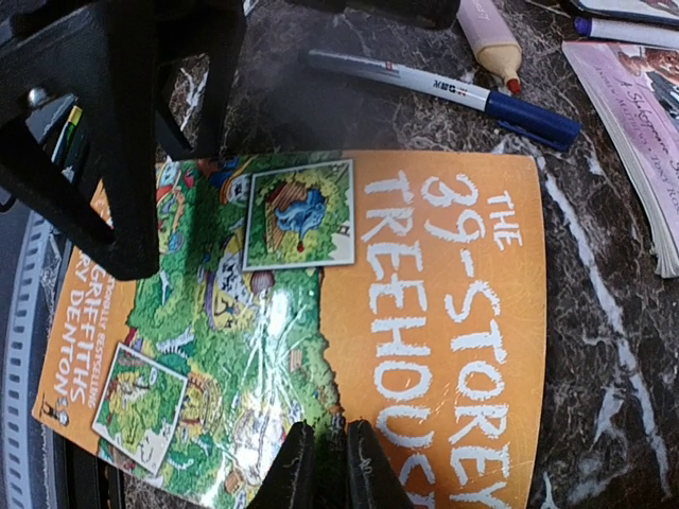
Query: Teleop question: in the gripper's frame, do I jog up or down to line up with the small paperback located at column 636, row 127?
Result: Move the gripper up.
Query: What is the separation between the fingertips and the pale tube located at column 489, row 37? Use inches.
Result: Approximately 7.0 in.
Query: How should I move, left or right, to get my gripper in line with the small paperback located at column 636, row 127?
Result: Right for the small paperback located at column 636, row 127.
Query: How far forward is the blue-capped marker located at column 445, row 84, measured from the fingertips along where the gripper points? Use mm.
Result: Approx. 96 mm.
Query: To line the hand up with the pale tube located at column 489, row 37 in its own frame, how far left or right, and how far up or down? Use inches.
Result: Move the gripper 2.9 in right and 4.7 in up.
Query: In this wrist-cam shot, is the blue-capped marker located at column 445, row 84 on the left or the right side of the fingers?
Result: Right, I think.
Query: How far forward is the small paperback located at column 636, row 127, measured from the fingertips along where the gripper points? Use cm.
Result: I'd say 5.9 cm.
